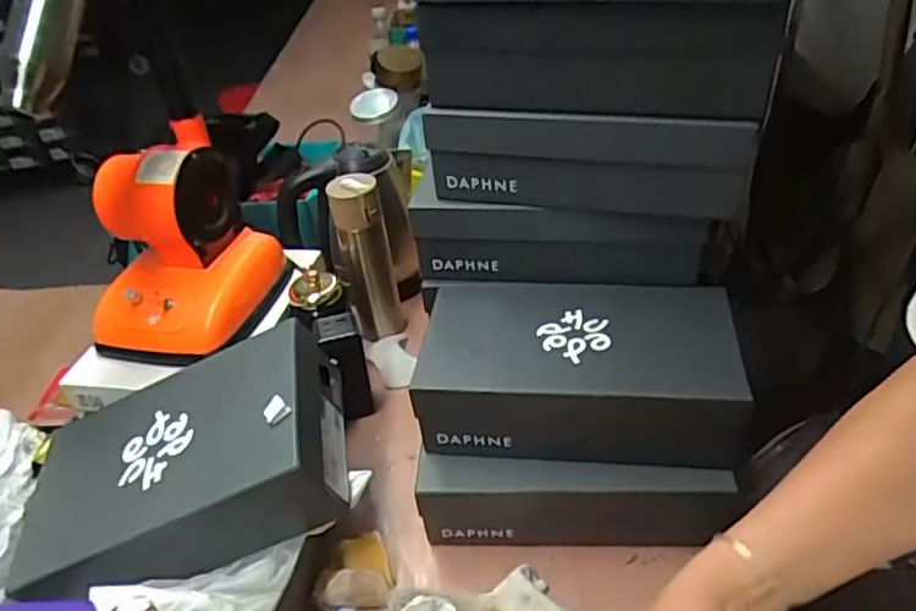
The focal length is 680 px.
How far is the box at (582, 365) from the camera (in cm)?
69.0
